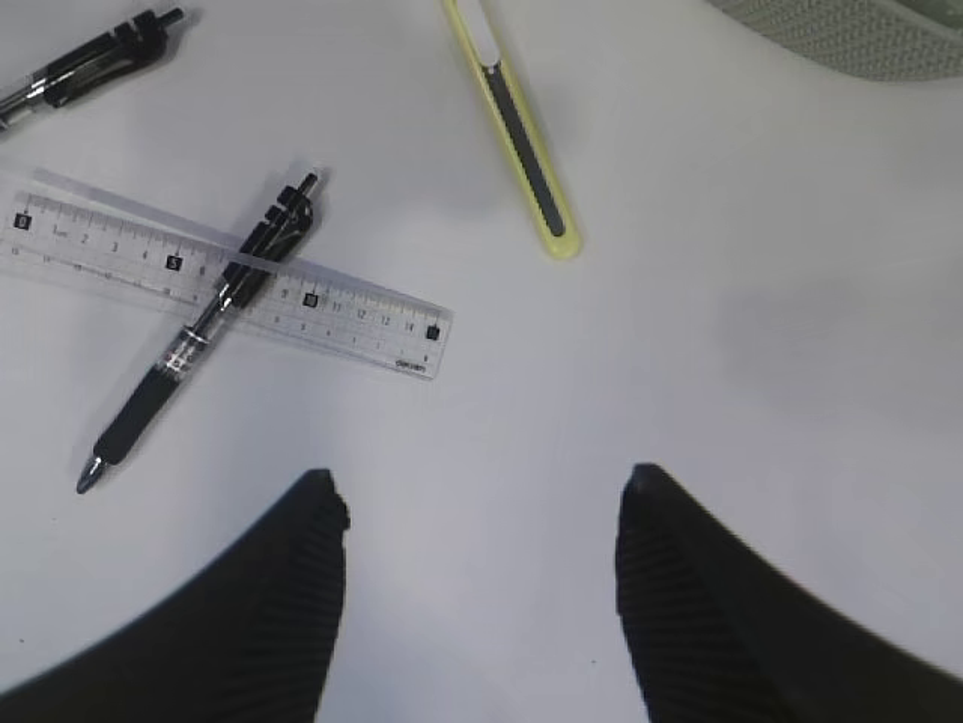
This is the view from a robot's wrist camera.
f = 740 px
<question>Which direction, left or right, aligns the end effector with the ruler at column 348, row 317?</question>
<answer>Left</answer>
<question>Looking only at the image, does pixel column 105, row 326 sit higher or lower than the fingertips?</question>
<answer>Higher</answer>
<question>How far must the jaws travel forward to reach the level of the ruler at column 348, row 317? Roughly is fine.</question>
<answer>7 inches</answer>
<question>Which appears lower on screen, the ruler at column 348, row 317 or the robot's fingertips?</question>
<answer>The robot's fingertips</answer>
